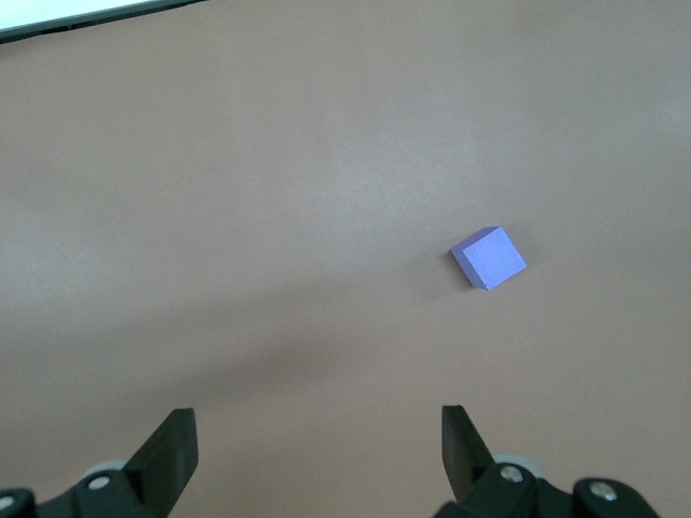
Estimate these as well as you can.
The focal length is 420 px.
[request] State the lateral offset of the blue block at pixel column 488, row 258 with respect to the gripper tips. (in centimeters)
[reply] Right 19 cm
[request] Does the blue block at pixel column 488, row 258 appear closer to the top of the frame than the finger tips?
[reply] Yes
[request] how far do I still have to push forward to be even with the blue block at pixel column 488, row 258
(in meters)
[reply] ~0.36 m
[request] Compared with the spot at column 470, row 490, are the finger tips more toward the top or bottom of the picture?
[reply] Top
